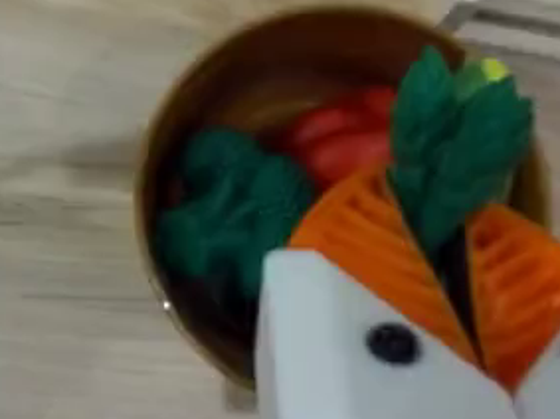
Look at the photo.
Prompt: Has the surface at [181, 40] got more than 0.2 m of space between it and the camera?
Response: yes

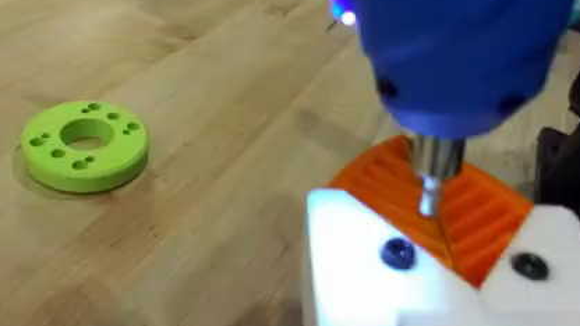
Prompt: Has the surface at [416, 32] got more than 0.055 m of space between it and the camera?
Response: yes

